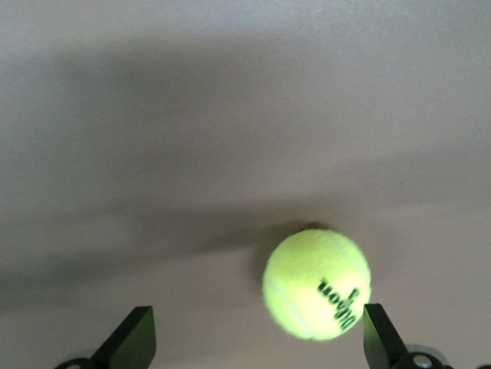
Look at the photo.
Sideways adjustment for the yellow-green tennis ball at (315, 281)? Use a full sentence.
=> To be in line with the yellow-green tennis ball at (315, 281), the fingertips should slide 3.0 cm to the right.
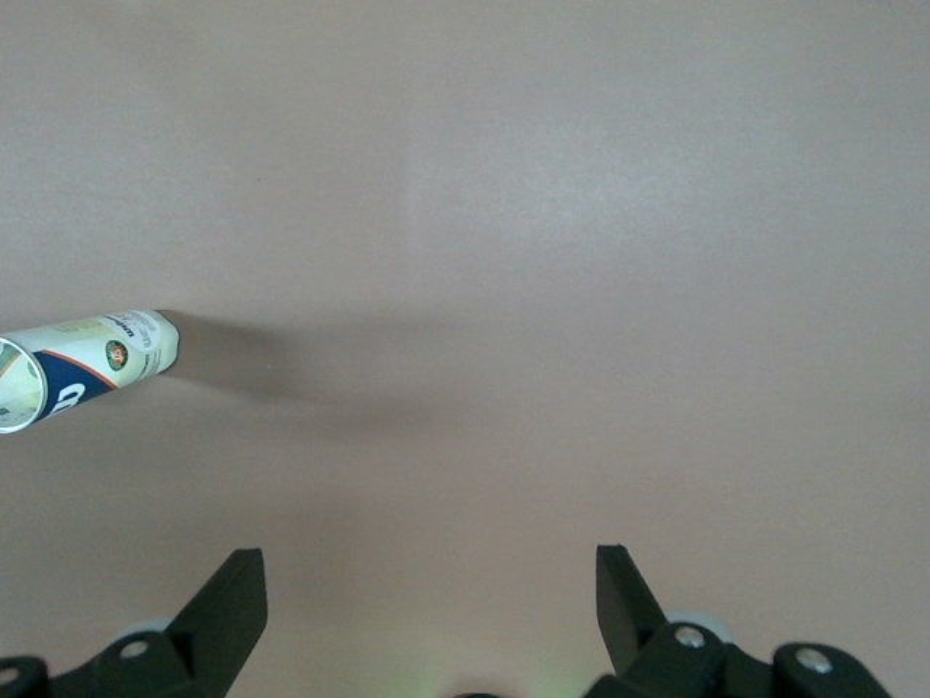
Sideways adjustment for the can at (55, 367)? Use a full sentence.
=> To be in line with the can at (55, 367), the fingertips should slide 30.9 cm to the left.
